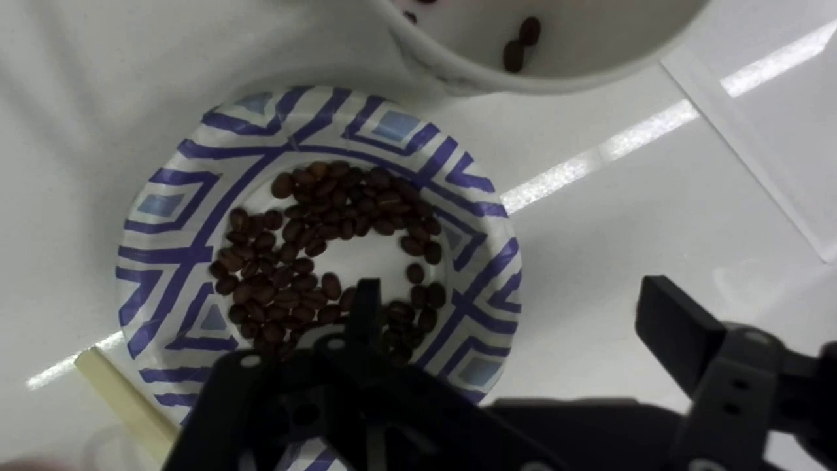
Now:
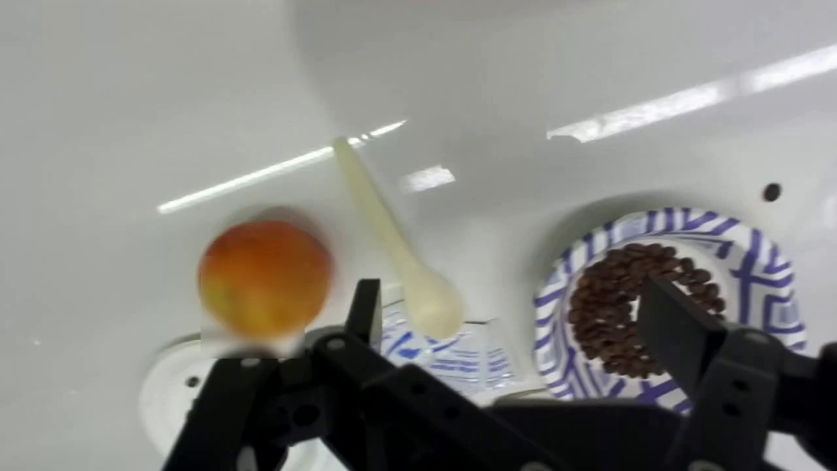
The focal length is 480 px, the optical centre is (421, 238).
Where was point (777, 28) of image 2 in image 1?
[593, 130]
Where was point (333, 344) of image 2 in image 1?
on the gripper
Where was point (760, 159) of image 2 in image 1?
[621, 275]
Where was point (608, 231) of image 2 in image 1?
hidden
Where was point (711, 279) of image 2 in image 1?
hidden
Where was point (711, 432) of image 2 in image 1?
on the gripper
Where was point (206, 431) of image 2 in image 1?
on the gripper
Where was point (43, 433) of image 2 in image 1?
out of view
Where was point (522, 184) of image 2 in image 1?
hidden
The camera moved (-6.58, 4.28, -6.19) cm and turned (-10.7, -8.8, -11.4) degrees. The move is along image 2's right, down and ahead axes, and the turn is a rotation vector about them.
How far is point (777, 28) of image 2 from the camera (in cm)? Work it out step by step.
Same point in image 1: (593, 130)
Lens distortion: small
With the camera's turn undone = (593, 130) rotated by (10.7, 8.8, 11.4) degrees = (726, 69)
Shift in x = 726 - 777 = -51 px
Pixels from centre = 726 - 421 = 305 px
Depth = (focal length * move right - pixels from centre * move ahead) / shift = (480 * (-6.58) - 305 * (-6.19)) / (-51) = (-3158.4 - (-1887.95)) / (-51) = -1270.45 / (-51) = 24.9 cm
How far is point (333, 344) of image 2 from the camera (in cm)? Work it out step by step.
Same point in image 1: it moves with the camera, so can't triangulate
Depth by eye: about 11.4 cm
